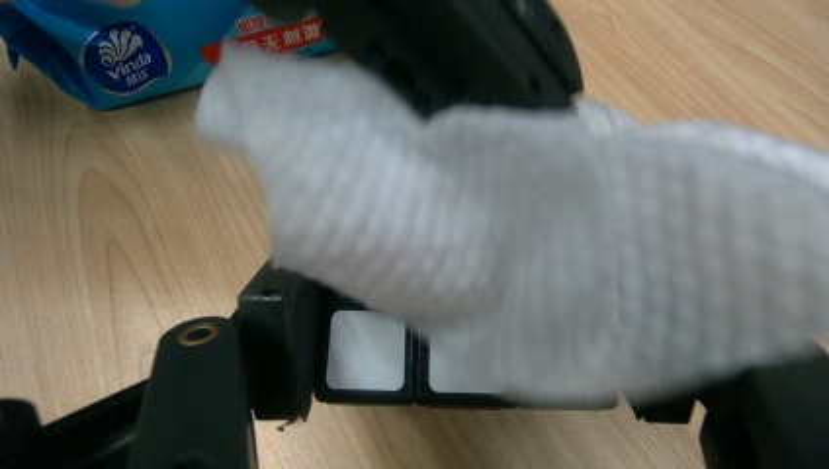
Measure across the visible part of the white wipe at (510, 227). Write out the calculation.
Actual size ≈ 4.9 cm
Edge pixels: (484, 389), (529, 111)
Size in pixels = sqrt((529 - 484)^2 + (389 - 111)^2) = 282 px
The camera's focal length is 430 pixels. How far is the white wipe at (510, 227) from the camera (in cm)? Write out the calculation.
Depth = focal length * actual size / size in pixels = 430 * 4.9 / 282 = 7.5 cm
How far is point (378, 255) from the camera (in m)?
0.064
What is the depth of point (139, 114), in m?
0.202
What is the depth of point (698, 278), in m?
0.057
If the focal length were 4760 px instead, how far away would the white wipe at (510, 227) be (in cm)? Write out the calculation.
Depth = focal length * actual size / size in pixels = 4760 * 4.9 / 282 = 82.7 cm
